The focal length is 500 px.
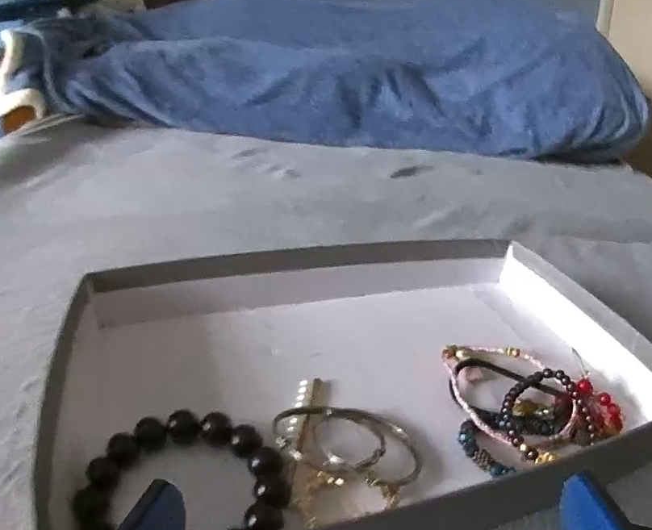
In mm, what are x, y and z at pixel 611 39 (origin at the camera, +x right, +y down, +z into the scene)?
(1135, -997, 1680)

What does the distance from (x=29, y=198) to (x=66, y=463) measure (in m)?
0.44

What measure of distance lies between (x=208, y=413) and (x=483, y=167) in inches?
27.10

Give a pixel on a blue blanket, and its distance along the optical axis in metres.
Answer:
(357,80), 0.929 metres

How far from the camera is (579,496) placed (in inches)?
3.58

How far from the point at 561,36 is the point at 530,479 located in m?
1.10

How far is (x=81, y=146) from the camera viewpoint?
72.8 cm

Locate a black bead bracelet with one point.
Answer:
(180, 431)

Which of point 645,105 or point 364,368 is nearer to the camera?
point 364,368

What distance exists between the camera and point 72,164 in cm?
63.2

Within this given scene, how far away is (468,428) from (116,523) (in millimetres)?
155

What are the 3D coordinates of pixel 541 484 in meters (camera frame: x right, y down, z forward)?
(0.078, 0.078, 0.155)

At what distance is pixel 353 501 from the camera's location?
0.569ft

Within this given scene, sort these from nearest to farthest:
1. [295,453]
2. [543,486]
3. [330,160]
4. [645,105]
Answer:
[543,486] → [295,453] → [330,160] → [645,105]

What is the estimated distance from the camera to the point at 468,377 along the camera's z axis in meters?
0.25

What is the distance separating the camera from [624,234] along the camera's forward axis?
1.773 ft

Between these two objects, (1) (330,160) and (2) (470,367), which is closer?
(2) (470,367)

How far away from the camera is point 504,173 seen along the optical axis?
74.4cm

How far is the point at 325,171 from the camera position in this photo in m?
0.62
